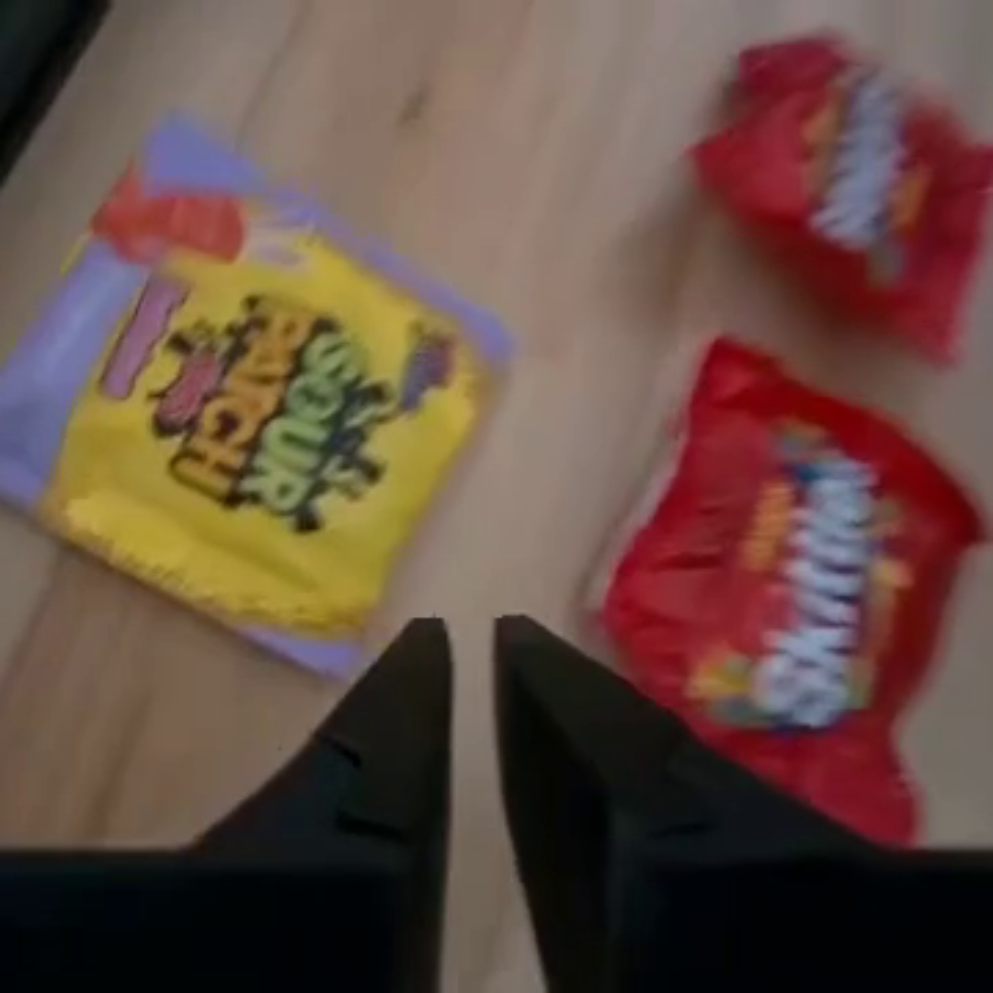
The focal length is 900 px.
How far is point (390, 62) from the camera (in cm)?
18.7
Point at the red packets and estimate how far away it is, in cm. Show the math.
Pixel: (784, 577)
Edge pixels: (643, 518), (936, 646)
Size in pixels = √((936 - 643)² + (646 - 518)²) = 320 px
Actual size ≈ 6.0 cm
Depth = focal length × actual size / size in pixels = 900 × 6.0 / 320 = 16.9 cm
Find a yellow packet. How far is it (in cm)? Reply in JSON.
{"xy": [233, 453], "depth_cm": 14.8}
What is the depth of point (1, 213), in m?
0.16
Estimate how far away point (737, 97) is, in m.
0.19
